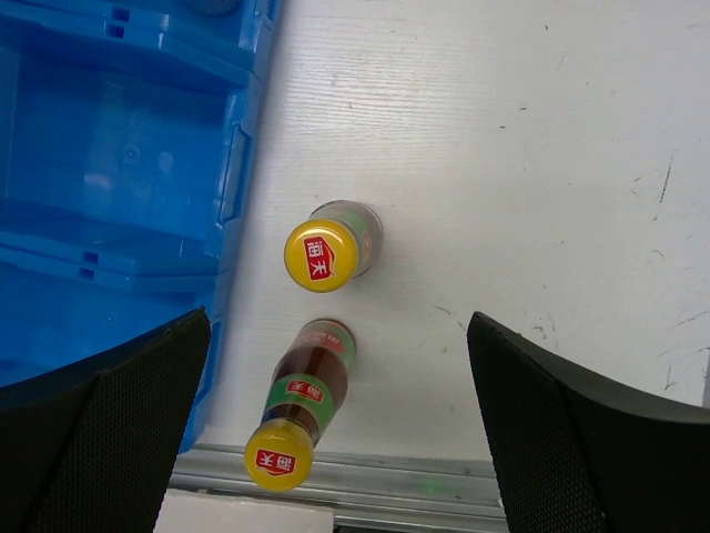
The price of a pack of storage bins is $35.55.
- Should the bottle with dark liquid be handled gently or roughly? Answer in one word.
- Gently
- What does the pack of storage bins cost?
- $35.55
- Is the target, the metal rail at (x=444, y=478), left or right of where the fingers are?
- Right.
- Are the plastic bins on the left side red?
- No, they're blue.
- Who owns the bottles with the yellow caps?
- I can't tell from the photo who owns them.
